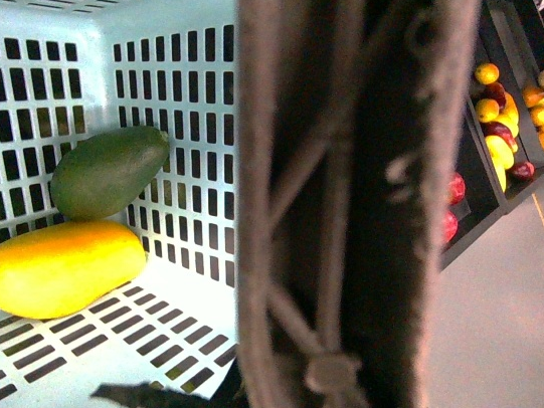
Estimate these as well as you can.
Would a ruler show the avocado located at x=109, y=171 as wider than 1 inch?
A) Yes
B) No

A

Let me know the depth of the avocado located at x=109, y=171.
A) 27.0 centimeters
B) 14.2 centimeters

A

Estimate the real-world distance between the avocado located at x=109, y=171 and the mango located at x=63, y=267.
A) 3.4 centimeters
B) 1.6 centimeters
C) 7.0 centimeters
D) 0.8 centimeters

C

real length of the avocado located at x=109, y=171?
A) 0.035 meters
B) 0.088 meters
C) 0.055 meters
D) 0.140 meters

B

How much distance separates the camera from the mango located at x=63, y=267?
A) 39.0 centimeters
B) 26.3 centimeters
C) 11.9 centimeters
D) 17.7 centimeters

B

